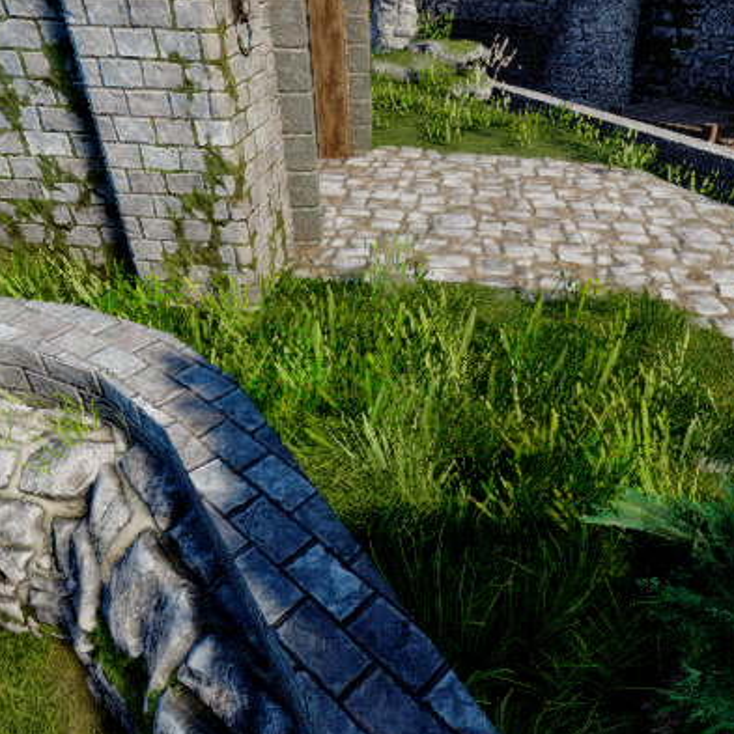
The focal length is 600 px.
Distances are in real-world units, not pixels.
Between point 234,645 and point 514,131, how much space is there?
983cm

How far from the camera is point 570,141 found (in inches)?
388

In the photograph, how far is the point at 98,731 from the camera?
12.6 ft

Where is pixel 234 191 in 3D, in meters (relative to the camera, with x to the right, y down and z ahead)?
(-0.96, -1.32, 4.58)

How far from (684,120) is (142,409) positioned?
19040 millimetres

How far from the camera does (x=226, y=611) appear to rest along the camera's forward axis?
8.89ft

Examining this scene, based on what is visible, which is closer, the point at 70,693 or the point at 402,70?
the point at 70,693

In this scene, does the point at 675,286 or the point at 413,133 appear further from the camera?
the point at 413,133

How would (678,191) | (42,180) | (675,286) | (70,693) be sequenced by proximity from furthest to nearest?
1. (678,191)
2. (675,286)
3. (42,180)
4. (70,693)

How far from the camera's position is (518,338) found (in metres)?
4.54

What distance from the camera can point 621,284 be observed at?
546cm

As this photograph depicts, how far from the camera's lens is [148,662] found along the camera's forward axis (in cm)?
283

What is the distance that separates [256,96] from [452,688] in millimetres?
4414

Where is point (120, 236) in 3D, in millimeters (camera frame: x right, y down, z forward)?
(-2011, -1097, 5203)

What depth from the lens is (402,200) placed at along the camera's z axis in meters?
7.35

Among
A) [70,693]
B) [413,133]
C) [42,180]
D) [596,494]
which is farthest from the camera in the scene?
[413,133]

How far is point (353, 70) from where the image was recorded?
8304mm

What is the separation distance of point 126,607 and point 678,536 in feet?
8.24

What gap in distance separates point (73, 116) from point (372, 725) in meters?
4.63

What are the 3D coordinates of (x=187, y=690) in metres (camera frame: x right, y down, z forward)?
(-0.75, 1.38, 2.69)

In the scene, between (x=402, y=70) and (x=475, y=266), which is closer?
(x=475, y=266)

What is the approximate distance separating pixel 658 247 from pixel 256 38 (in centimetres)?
441

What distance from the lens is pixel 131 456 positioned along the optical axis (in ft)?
11.4
